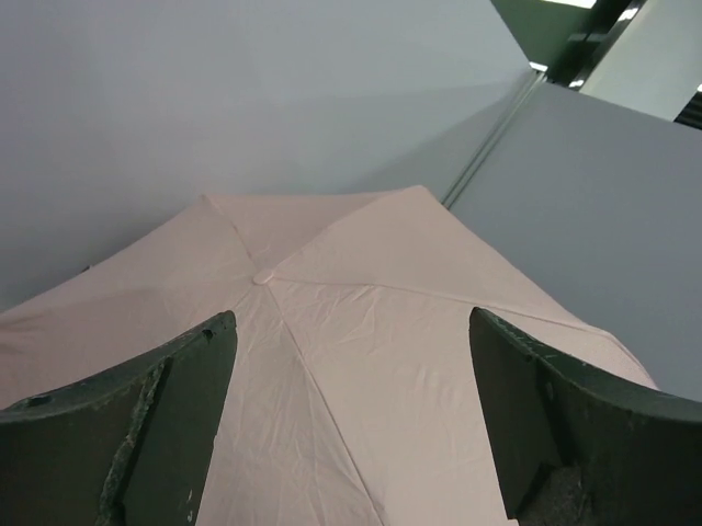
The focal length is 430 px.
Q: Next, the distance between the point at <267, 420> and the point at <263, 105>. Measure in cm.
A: About 60.5 centimetres, straight-line.
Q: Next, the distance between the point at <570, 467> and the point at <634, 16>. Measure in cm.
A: About 187.0 centimetres, straight-line.
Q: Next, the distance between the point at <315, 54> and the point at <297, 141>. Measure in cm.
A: About 16.0 centimetres, straight-line.
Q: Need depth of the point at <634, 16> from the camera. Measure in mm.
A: Approximately 1454 millimetres.
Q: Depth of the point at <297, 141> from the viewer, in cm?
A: I'd say 83.5 centimetres.
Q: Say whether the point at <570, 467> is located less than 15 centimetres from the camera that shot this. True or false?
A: true
